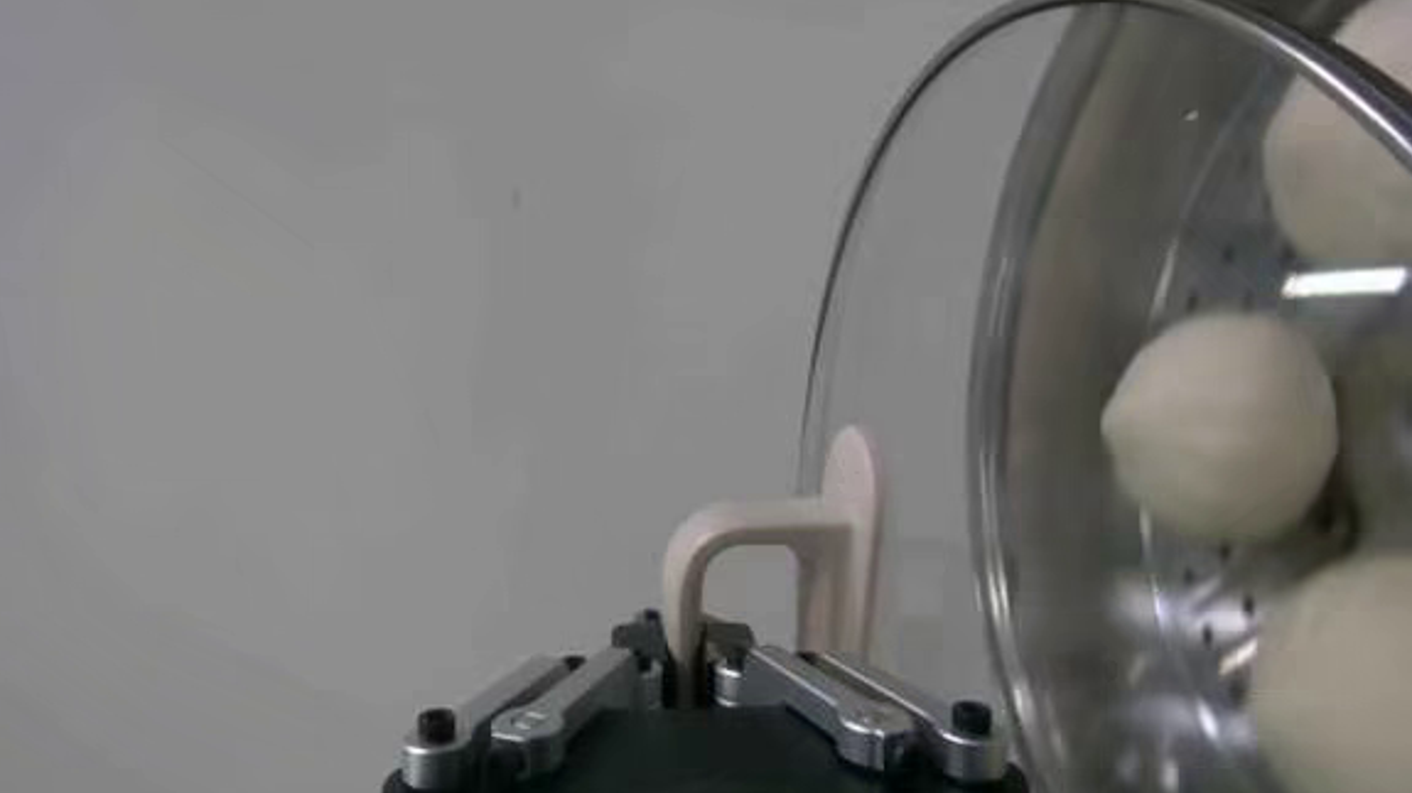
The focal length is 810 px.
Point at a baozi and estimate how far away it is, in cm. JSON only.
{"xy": [1219, 423], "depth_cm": 25.1}
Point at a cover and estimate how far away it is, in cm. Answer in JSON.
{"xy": [924, 376], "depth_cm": 51.4}
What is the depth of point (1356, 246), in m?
0.21
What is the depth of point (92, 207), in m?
0.54
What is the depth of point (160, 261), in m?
0.54
